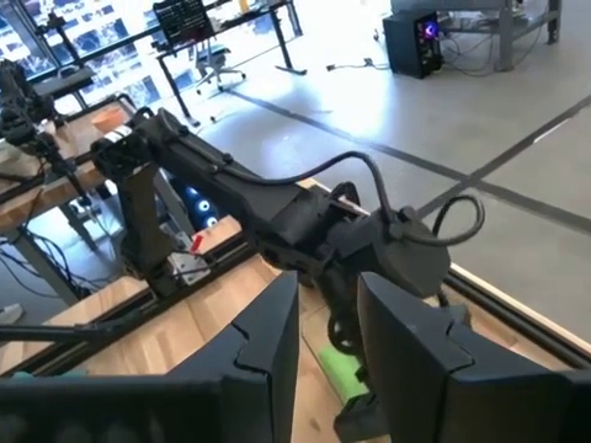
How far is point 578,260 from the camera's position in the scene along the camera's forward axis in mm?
1586

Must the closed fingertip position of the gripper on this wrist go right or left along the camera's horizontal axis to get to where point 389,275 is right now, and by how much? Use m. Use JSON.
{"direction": "right", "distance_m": 0.059}

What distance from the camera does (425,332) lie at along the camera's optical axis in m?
0.071

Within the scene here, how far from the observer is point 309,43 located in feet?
15.869

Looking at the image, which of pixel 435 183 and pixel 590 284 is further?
pixel 435 183

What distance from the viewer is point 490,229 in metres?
1.862

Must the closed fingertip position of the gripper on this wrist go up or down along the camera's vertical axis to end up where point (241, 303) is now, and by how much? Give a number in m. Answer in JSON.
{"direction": "down", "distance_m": 0.128}

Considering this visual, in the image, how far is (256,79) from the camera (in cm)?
502.2

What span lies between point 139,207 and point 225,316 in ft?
0.819

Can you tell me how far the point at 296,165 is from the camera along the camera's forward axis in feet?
9.701

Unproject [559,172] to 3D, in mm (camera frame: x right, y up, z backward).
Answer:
(1347, 248, -2012)

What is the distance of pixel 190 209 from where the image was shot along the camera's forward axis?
220.2cm

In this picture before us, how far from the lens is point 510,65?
3.060m

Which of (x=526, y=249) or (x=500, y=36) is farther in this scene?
(x=500, y=36)

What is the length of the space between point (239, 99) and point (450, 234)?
3.419m

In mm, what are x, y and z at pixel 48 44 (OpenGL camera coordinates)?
(-2159, 1545, -3481)

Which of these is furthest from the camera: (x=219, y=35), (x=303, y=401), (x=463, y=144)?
(x=219, y=35)

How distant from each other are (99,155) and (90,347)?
1.394 feet

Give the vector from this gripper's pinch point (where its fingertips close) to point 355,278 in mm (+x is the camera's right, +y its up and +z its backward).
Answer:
(38, -30, -227)

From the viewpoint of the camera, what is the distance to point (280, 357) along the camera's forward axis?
6.6 cm

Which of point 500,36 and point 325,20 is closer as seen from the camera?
point 500,36

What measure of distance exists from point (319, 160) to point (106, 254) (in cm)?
158.2

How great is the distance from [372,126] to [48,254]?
231.4cm

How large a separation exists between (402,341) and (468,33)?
4028 millimetres

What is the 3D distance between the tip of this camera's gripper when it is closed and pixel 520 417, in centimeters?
6.6

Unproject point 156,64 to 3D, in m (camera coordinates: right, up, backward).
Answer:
(-1.428, 1.618, -4.118)

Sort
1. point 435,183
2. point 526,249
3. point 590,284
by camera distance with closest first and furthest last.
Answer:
point 590,284 → point 526,249 → point 435,183
